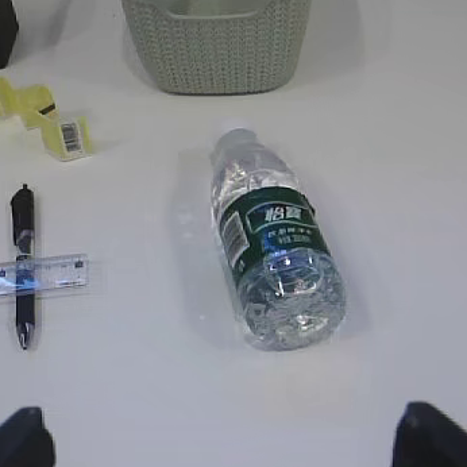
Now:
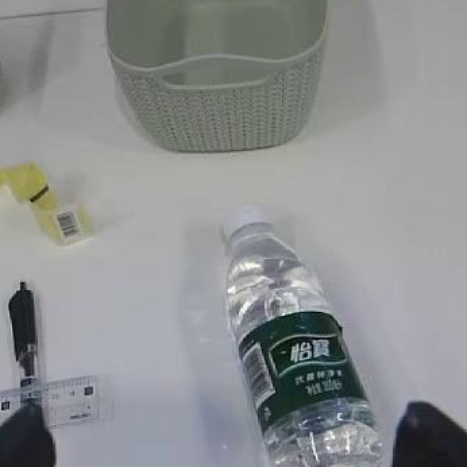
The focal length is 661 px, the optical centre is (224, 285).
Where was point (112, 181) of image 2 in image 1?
[114, 114]
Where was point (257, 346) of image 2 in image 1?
[235, 214]
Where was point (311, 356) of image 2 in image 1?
[283, 217]
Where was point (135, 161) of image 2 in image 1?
[136, 100]
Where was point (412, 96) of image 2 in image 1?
[388, 59]
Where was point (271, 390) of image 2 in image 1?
[246, 245]
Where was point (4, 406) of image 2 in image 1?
[0, 274]
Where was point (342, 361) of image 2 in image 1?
[311, 225]
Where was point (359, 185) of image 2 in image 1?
[338, 123]
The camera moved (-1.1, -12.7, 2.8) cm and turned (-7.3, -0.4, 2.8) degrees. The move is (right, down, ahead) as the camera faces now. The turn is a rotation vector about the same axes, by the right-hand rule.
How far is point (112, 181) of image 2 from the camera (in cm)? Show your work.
In image 1: (114, 114)
Lens distortion: small
Corrected for the turn = (114, 114) rotated by (7.3, 0.4, -2.8) degrees = (104, 27)
Shift in y = 27 − 181 = -154 px
Pixels from centre = 27 − 285 = -258 px
Depth = (focal length × move down − pixels from centre × move ahead) ÷ shift = (661 × (-12.7) − (-258) × 2.8) ÷ (-154) = (-8394.7 − (-722.4)) ÷ (-154) = -7672.3 ÷ (-154) = 49.8 cm
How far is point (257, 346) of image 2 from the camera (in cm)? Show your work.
In image 1: (235, 214)
Lens distortion: small
Corrected for the turn = (235, 214) rotated by (7.3, 0.4, -2.8) degrees = (234, 127)
Shift in y = 127 − 346 = -219 px
Pixels from centre = 127 − 285 = -158 px
Depth = (focal length × move down − pixels from centre × move ahead) ÷ shift = (661 × (-12.7) − (-158) × 2.8) ÷ (-219) = (-8394.7 − (-442.4)) ÷ (-219) = -7952.3 ÷ (-219) = 36.3 cm
